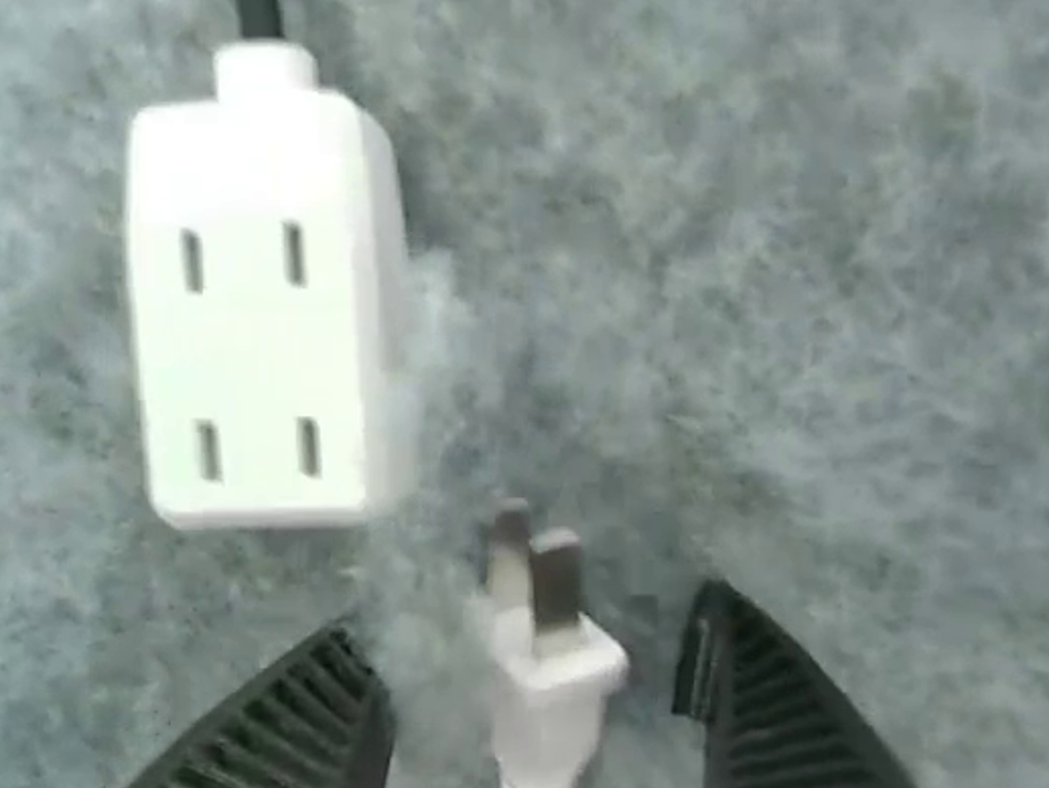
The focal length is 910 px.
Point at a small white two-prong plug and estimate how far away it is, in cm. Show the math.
Pixel: (542, 693)
Edges: (490, 697), (621, 683)
Apparent size = √((621 - 490)² + (697 - 683)²) = 132 px
Real size ≈ 1.7 cm
Distance = focal length × real size / apparent size = 910 × 1.7 / 132 = 11.7 cm
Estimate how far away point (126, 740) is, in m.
0.135
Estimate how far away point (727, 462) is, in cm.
11.8
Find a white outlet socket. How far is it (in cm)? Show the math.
Pixel: (264, 285)
Edges: (259, 42), (276, 527)
Apparent size = √((276 - 259)² + (527 - 42)²) = 485 px
Real size ≈ 5.7 cm
Distance = focal length × real size / apparent size = 910 × 5.7 / 485 = 10.7 cm
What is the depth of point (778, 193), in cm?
11.3
